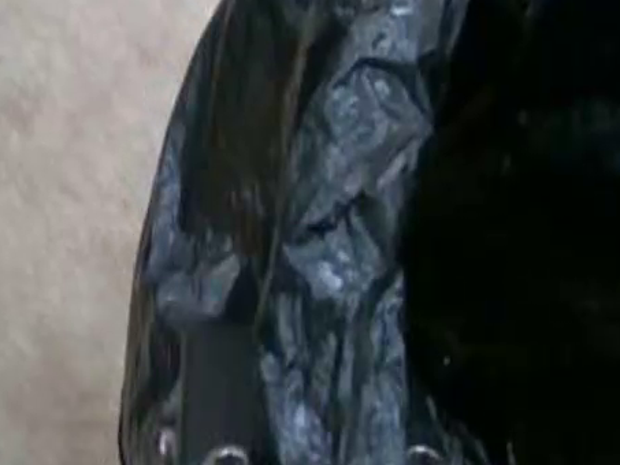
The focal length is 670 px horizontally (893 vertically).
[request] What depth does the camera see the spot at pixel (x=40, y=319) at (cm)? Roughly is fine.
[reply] 43
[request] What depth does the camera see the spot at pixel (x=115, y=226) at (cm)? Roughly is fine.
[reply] 50
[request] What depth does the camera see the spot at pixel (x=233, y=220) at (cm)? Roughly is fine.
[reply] 13
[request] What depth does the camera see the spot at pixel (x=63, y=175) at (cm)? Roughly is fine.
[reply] 50
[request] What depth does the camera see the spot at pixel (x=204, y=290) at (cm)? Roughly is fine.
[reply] 13
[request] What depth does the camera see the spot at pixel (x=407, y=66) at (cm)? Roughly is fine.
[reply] 11
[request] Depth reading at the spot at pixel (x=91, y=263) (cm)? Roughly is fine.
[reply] 47
